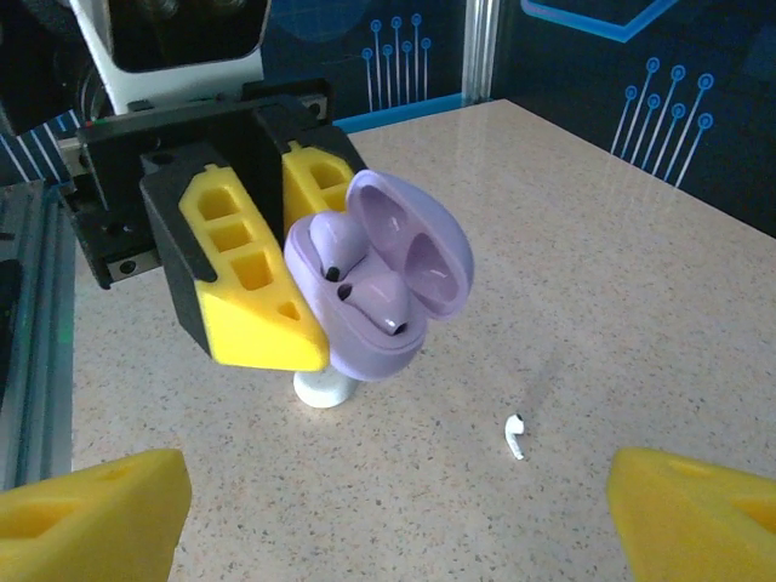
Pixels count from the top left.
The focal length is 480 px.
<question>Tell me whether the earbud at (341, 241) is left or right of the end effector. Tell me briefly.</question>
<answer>Confirmed: left.</answer>
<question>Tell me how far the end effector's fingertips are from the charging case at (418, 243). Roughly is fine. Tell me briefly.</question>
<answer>Estimated at 58 mm.</answer>
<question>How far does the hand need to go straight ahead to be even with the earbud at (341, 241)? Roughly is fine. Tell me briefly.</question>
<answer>About 46 mm along the axis.</answer>
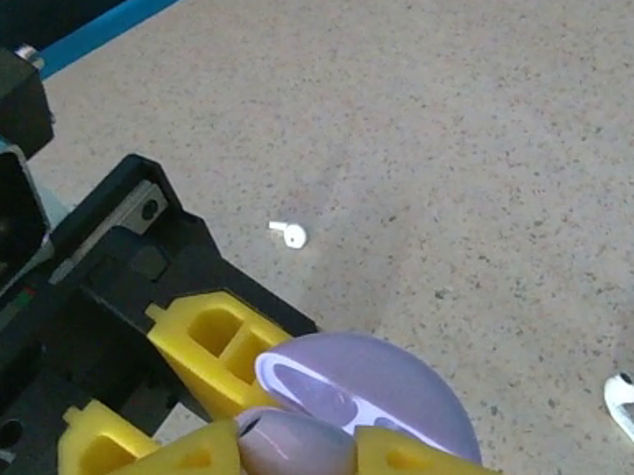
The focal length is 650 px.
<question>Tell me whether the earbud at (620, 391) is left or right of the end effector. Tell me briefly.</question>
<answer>Confirmed: right.</answer>
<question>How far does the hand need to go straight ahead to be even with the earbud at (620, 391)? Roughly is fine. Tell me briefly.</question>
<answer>About 156 mm along the axis.</answer>
